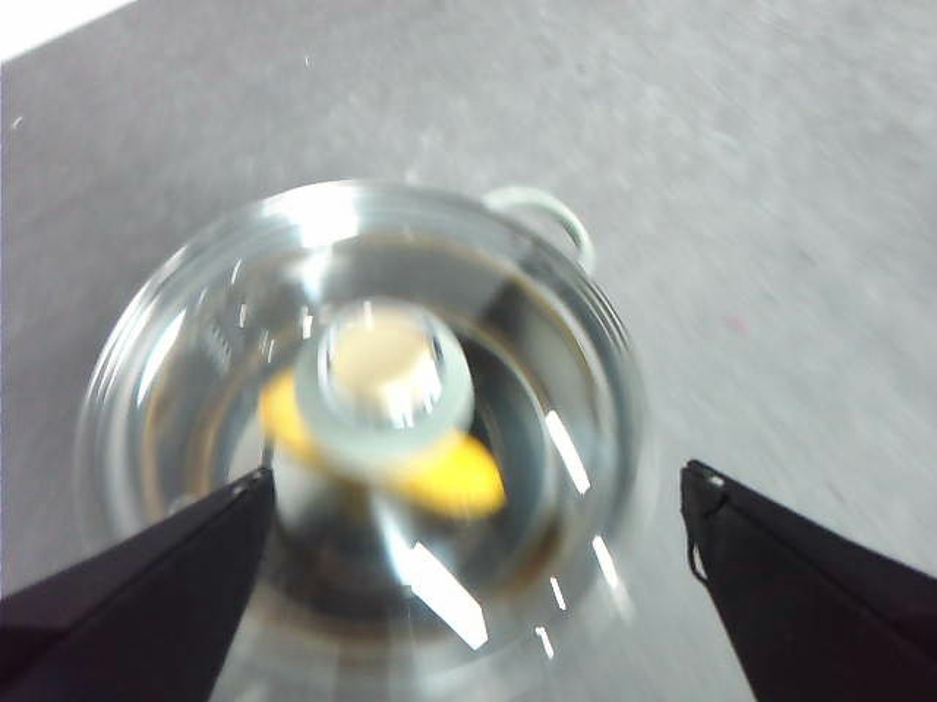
* **sideways move to the lid located at (365,439):** 4.5 centimetres left.
* **remaining end effector advance to the lid located at (365,439):** 11.8 centimetres.
